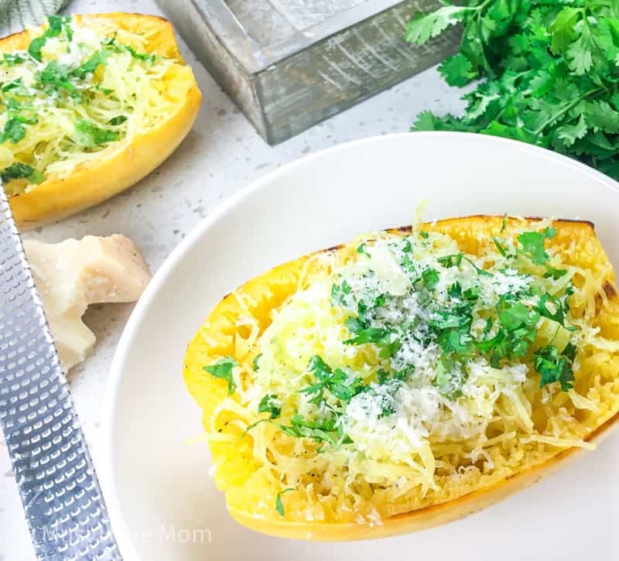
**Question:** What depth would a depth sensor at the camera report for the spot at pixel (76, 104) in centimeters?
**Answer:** 63.4

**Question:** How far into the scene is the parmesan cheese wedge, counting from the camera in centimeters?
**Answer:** 58.9

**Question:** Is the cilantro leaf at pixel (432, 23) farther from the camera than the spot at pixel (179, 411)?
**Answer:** yes

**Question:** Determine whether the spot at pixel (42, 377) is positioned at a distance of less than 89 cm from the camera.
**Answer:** yes

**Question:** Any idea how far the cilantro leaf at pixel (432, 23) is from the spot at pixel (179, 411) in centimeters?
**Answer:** 25.0

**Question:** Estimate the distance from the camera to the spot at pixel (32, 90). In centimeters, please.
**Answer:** 63.5

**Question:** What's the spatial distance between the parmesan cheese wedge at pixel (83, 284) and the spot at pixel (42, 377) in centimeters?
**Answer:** 8.0

